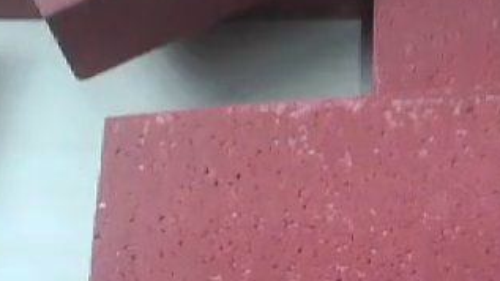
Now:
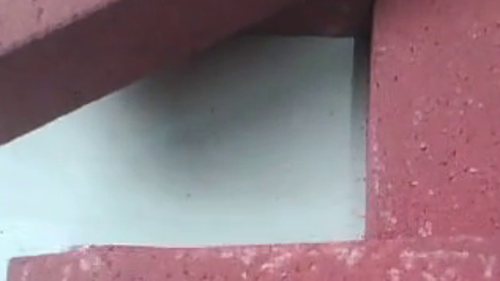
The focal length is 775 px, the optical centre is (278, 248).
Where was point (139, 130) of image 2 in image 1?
[191, 92]
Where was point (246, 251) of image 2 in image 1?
[278, 106]
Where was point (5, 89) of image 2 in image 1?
[98, 25]
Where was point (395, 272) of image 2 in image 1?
[388, 113]
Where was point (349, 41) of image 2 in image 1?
[357, 22]
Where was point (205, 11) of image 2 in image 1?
out of view
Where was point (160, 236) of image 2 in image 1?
hidden
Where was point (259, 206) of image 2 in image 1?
hidden
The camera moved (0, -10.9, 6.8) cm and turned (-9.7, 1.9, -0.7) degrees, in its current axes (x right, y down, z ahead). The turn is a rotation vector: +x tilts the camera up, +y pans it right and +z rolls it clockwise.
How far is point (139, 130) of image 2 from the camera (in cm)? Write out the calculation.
Same point in image 1: (191, 92)
Lens distortion: small
Corrected for the turn = (191, 92) rotated by (9.7, -1.9, 0.7) degrees = (163, -53)
Parallax in y = -53 - 130 = -183 px
Pixels from centre = -53 - 248 = -301 px
Depth = (focal length * move down - pixels from centre * move ahead) / parallax = (775 * (-10.9) - (-301) * 6.8) / (-183) = (-8447.5 - (-2046.8)) / (-183) = -6400.7 / (-183) = 35.0 cm
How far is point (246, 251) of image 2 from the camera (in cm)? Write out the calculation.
Same point in image 1: (278, 106)
Lens distortion: small
Corrected for the turn = (278, 106) rotated by (9.7, -1.9, 0.7) degrees = (254, -36)
Parallax in y = -36 - 251 = -287 px
Pixels from centre = -36 - 248 = -284 px
Depth = (focal length * move down - pixels from centre * move ahead) / parallax = (775 * (-10.9) - (-284) * 6.8) / (-287) = (-8447.5 - (-1931.2)) / (-287) = -6516.3 / (-287) = 22.7 cm
